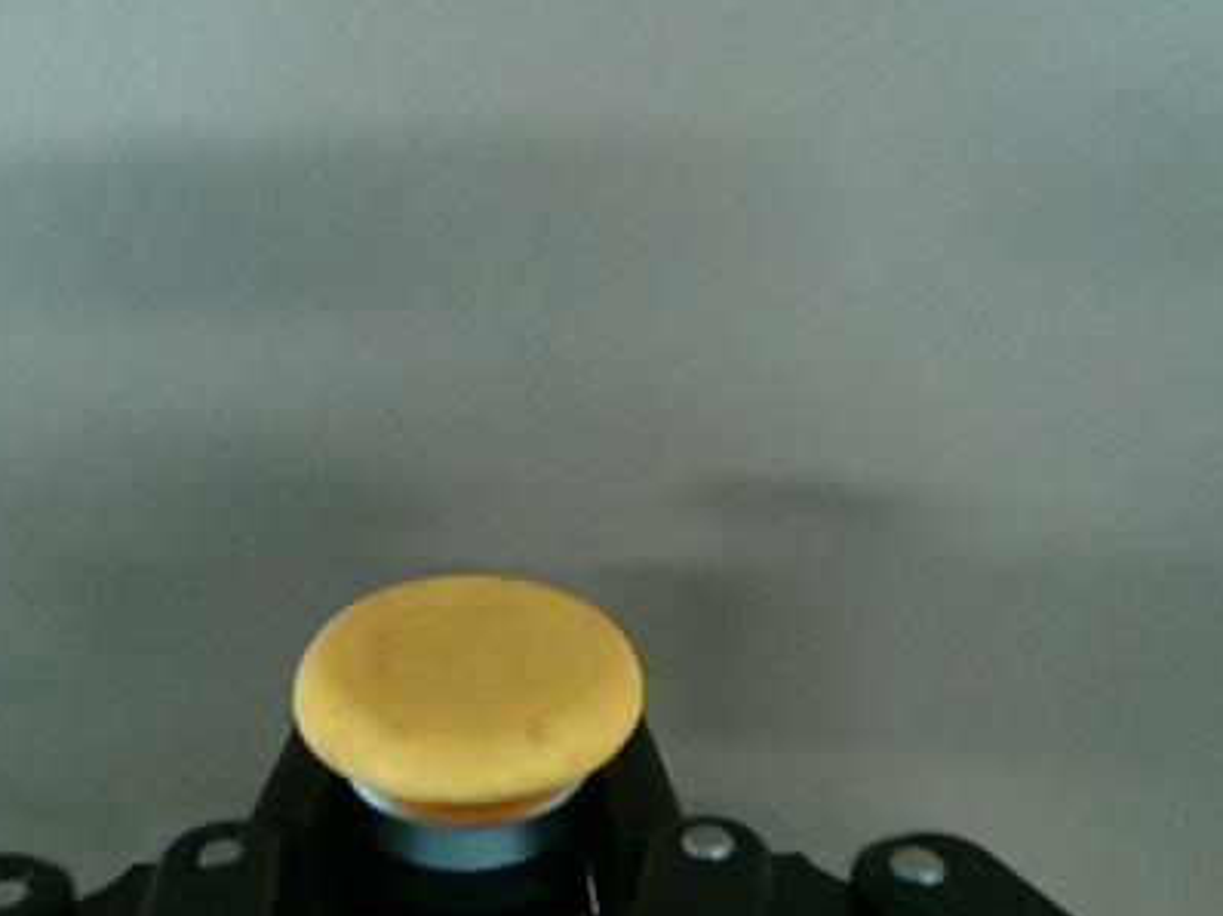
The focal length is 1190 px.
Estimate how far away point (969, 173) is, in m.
0.192
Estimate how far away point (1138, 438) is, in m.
0.194
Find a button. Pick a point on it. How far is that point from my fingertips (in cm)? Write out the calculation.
Where the fingertips would meet: pixel (479, 748), depth ≈ 16.4 cm
Button: pixel (465, 696), depth ≈ 13.2 cm
Forward = object depth − fingertip depth = 13.2 − 16.4 = -3.2 cm
Right of the fingertips ≈ 0.1 cm
Down from the fingertips ≈ -1.8 cm
Straight-line distance = √(forward² + right² + down²) = √((-3.2)² + 0.1² + (-1.8)²) = 3.7 cm
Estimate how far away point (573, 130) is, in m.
0.201
